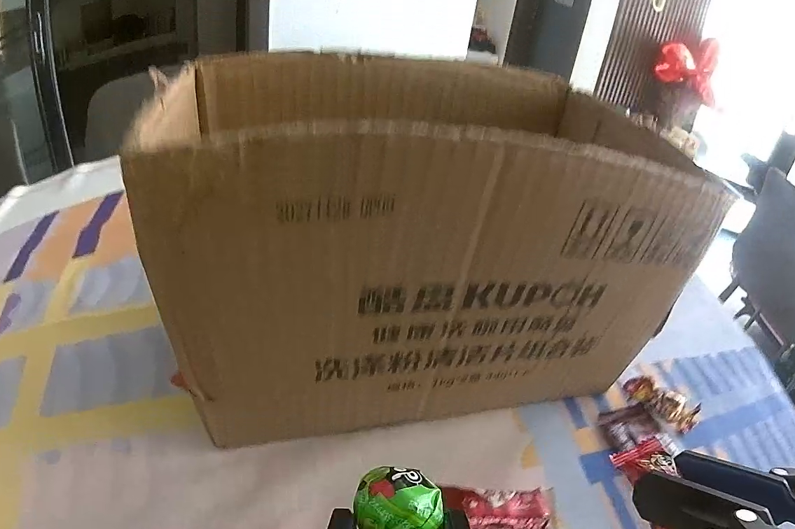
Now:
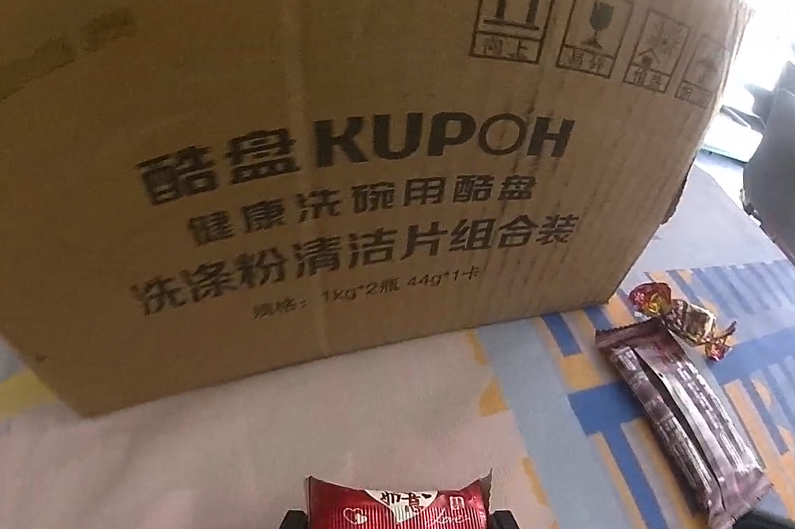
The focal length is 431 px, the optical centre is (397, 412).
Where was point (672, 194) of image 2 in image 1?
[660, 320]
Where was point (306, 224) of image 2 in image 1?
[442, 340]
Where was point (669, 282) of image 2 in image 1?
[654, 374]
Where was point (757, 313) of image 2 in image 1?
[723, 393]
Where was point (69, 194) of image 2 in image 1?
[306, 296]
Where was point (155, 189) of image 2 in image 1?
[364, 307]
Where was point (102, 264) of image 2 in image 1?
[304, 344]
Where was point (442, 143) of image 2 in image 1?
[531, 300]
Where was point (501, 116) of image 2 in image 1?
[566, 285]
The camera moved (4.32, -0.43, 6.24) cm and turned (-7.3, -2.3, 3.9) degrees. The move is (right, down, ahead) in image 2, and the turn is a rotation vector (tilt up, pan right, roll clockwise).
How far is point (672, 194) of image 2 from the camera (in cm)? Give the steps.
Same point in image 1: (660, 320)
Lens distortion: too large to triangulate
Depth ≈ 11.3 cm
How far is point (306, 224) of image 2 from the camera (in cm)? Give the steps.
Same point in image 1: (442, 340)
Lens distortion: too large to triangulate
Depth ≈ 9.6 cm
